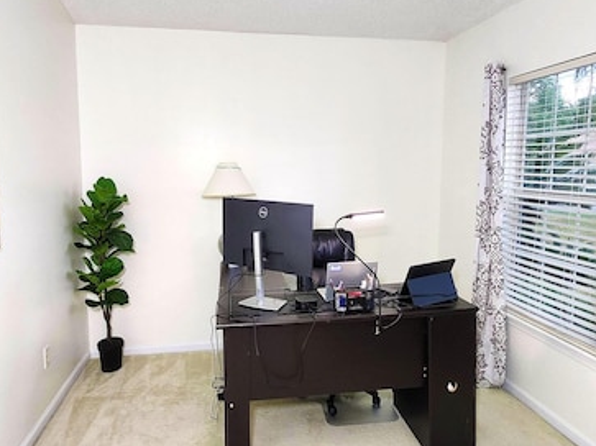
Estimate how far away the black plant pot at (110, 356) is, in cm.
321.5
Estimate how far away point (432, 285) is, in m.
2.213
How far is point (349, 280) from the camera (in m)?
2.225
